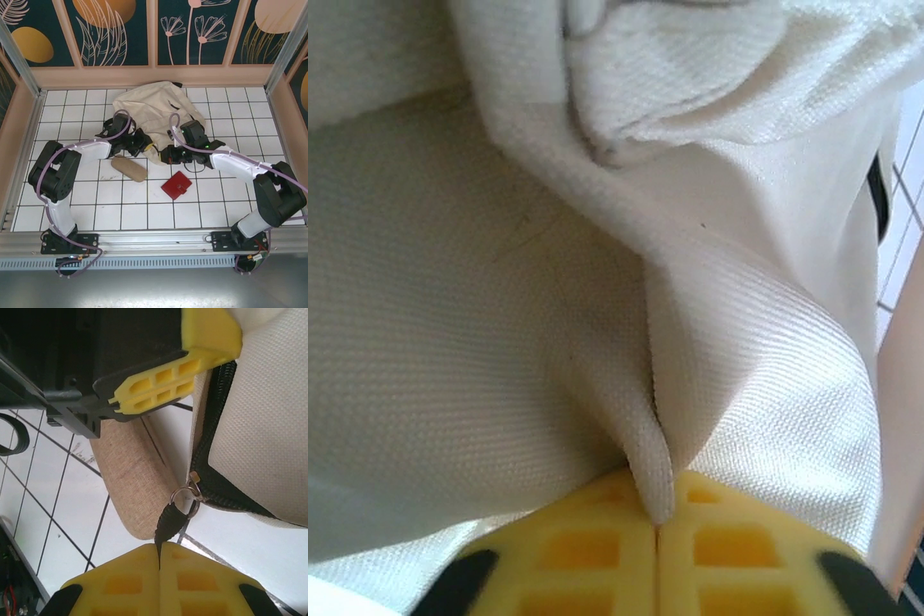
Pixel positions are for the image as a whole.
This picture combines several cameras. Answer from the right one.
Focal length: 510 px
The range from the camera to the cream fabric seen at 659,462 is 76 millimeters.
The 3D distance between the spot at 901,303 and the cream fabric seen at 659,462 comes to 639 millimeters.
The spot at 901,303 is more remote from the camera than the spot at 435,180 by 526 millimeters.
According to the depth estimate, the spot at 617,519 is 73 millimeters from the camera.
